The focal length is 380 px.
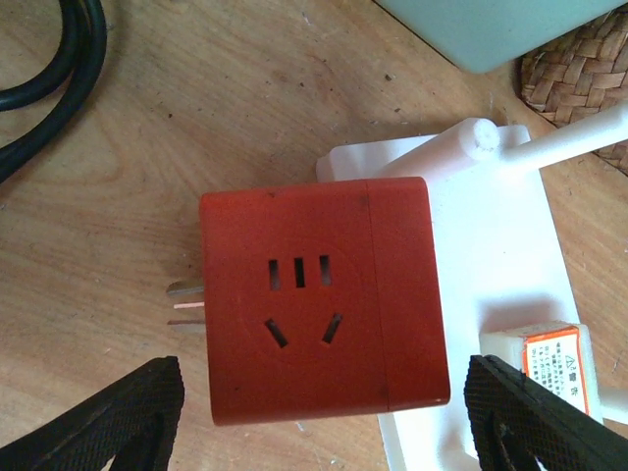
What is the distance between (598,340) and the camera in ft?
0.735

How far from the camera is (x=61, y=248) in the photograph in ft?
0.427

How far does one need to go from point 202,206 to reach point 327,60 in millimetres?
117

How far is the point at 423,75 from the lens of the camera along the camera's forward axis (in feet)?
0.655

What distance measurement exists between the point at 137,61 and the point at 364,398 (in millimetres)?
147

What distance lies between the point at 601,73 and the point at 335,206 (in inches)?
6.97

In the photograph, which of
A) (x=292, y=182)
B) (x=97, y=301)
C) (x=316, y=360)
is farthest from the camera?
(x=292, y=182)

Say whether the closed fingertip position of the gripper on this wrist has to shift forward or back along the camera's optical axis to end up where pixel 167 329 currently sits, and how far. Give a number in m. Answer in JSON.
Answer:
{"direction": "forward", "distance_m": 0.044}

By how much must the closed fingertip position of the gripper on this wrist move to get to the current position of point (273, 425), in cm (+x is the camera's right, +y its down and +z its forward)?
(-1.9, 3.9, 5.3)

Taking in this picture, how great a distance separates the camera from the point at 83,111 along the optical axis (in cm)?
13.8

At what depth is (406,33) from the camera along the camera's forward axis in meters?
0.199

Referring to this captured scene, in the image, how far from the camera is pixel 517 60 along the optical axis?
8.97 inches

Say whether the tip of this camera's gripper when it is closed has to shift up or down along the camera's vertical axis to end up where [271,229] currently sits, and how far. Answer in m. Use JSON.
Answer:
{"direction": "up", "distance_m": 0.036}

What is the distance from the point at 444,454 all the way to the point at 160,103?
0.598ft

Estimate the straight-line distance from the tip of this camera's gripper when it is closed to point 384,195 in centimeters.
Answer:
4.7

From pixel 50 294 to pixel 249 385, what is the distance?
0.084 m

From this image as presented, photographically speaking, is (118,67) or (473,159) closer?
(473,159)

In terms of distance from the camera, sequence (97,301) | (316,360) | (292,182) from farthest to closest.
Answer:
(292,182), (97,301), (316,360)

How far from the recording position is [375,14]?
7.60 inches

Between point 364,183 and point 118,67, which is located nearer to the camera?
point 364,183

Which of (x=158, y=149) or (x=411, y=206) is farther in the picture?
(x=158, y=149)

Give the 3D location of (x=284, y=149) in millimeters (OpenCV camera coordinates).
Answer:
(-16, -39, 166)

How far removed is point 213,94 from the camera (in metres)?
0.157

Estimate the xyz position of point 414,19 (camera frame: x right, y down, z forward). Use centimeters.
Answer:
(4.6, -10.8, 18.5)

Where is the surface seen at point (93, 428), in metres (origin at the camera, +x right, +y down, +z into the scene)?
(-0.037, 0.031, 0.062)

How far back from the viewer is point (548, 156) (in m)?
0.172

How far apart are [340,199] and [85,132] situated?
10.3 cm
